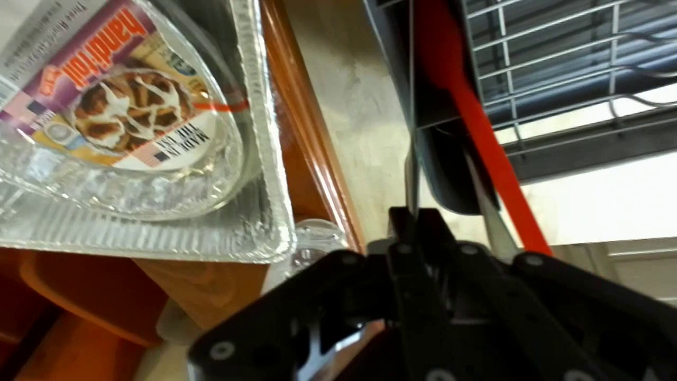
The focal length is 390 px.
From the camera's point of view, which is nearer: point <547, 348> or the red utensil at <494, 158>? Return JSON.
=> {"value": "point <547, 348>"}
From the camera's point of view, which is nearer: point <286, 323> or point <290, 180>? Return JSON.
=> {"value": "point <286, 323>"}
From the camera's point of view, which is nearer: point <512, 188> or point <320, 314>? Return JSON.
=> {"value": "point <320, 314>"}
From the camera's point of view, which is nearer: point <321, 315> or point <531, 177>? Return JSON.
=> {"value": "point <321, 315>"}
